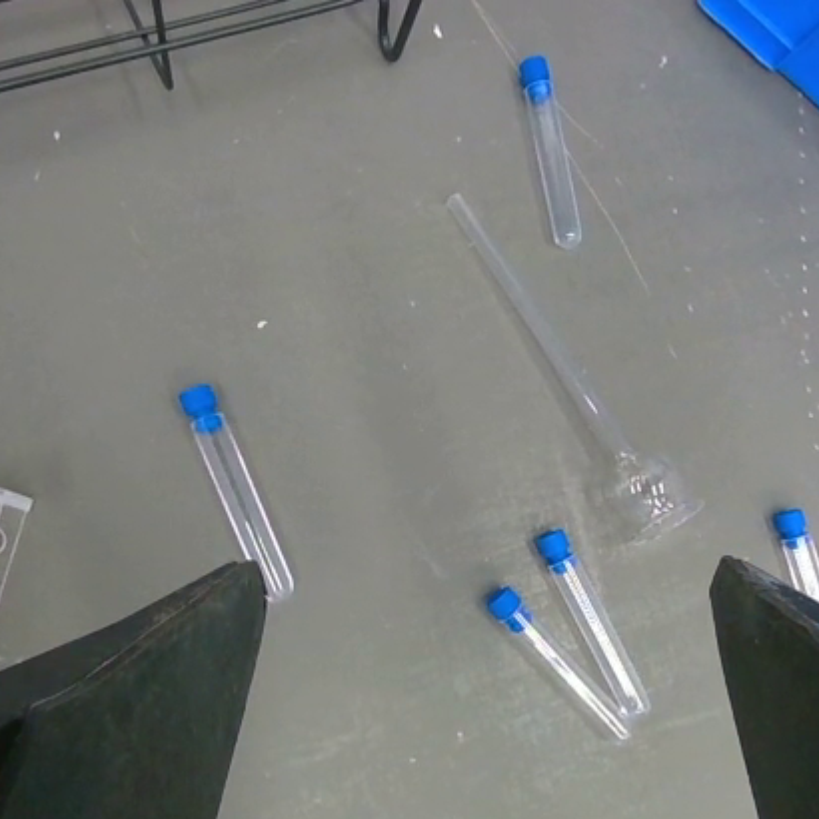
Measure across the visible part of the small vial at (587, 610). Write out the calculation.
Physical size ≈ 8.9 cm
Opposite edges: (547, 531), (639, 713)
Size in the image = sqrt((639 - 547)^2 + (713 - 531)^2) = 204 px
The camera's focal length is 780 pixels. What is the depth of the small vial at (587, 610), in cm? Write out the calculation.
Depth = focal length * physical size / size in the image = 780 * 8.9 / 204 = 34.0 cm
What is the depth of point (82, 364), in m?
0.295
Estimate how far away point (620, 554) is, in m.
0.343
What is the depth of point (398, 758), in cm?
30.9
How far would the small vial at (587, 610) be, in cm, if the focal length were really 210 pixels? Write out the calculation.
Depth = focal length * physical size / size in the image = 210 * 8.9 / 204 = 9.2 cm
